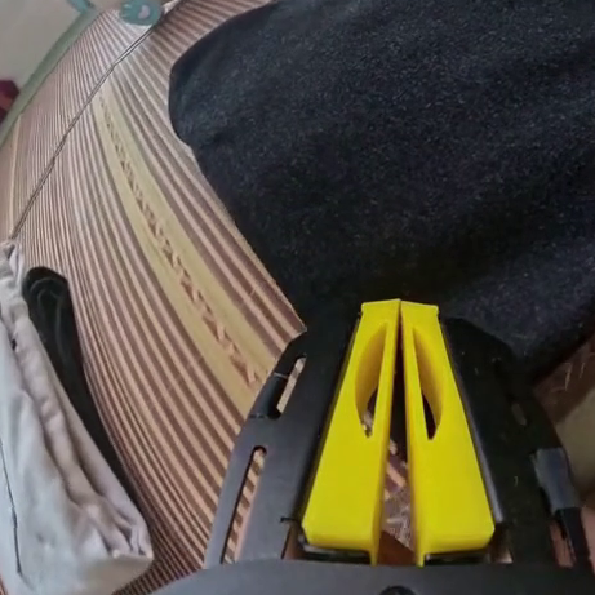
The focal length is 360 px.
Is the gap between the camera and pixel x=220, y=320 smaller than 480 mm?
yes
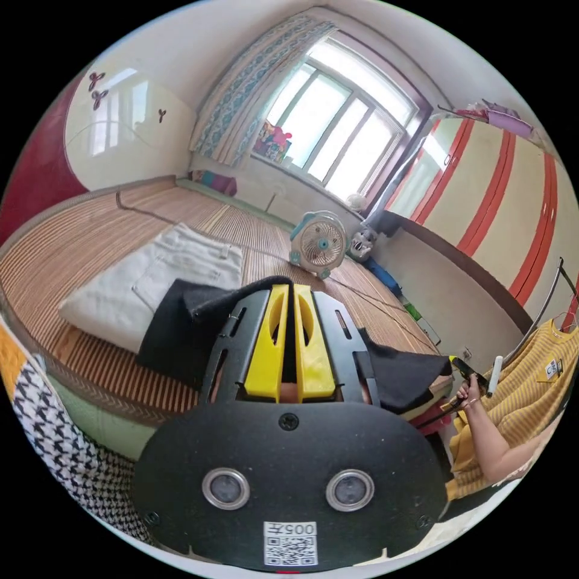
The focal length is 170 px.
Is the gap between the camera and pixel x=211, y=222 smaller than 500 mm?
no
